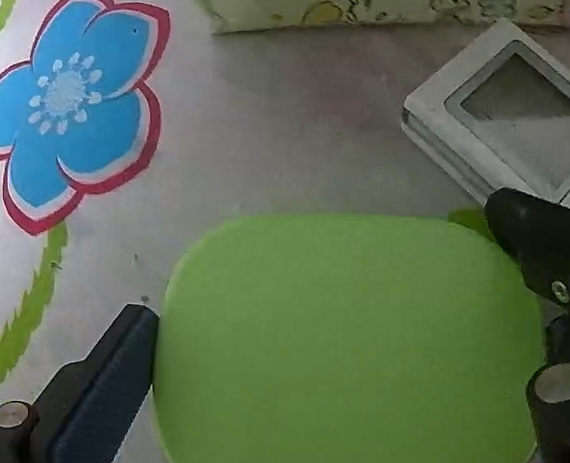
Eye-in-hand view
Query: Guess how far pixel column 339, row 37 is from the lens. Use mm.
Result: It's roughly 155 mm from the lens.
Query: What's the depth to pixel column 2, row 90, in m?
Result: Maybe 0.171 m.
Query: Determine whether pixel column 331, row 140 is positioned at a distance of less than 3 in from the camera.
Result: no
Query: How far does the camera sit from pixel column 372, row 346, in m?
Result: Maybe 0.107 m.
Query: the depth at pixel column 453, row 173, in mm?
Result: Around 133 mm.
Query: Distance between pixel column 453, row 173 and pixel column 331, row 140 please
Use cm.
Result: My estimate is 3.7 cm.
